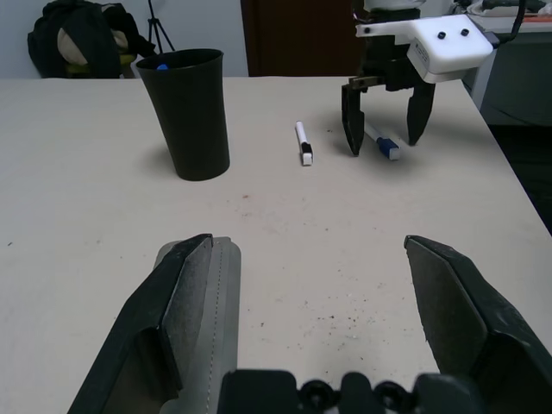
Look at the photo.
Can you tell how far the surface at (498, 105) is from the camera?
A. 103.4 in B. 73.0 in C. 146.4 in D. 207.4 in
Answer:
B
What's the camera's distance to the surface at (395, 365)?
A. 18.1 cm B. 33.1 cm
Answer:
A
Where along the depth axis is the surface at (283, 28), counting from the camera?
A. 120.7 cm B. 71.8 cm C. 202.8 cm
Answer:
C
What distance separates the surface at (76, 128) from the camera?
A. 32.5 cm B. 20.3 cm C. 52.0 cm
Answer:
C
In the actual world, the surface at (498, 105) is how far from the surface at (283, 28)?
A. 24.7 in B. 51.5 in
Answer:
B
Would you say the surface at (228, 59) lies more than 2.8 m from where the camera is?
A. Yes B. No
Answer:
B
